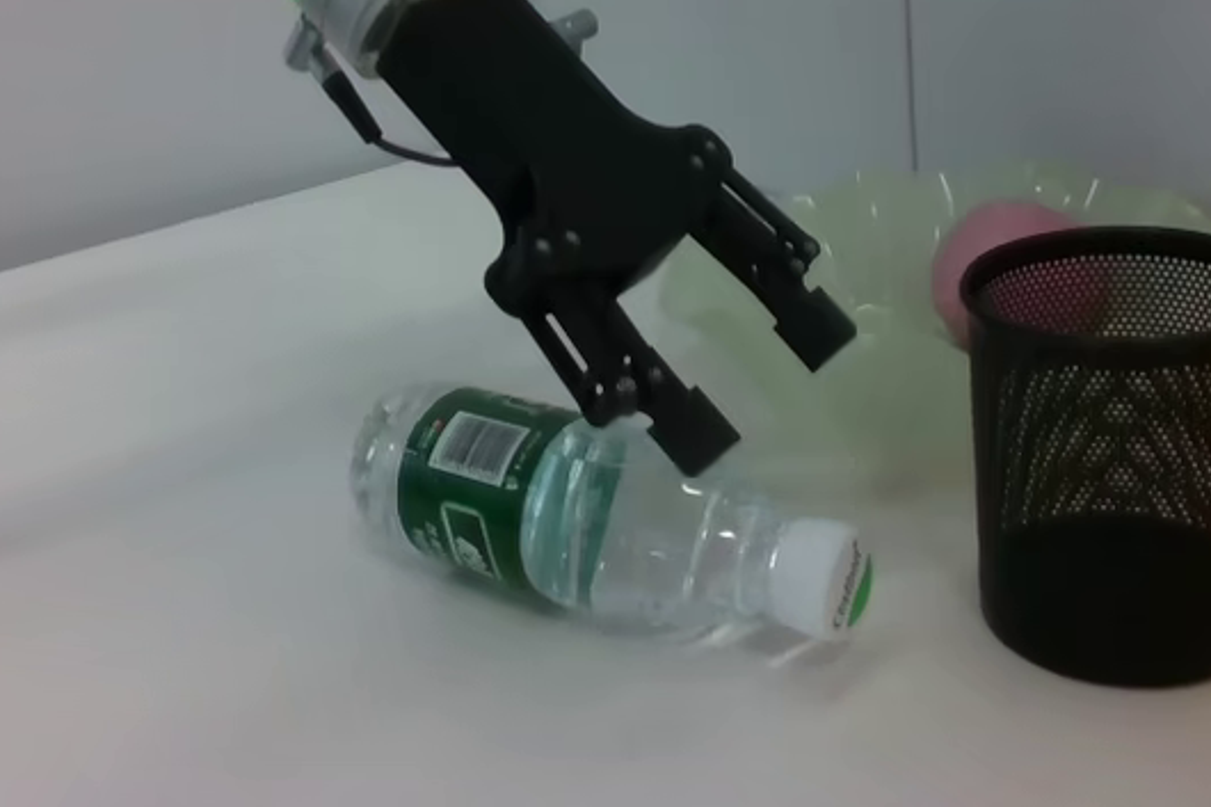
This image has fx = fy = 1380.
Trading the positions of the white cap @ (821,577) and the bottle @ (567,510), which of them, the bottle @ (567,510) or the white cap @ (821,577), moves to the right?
the bottle
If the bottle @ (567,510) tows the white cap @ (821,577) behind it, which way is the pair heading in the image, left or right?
left
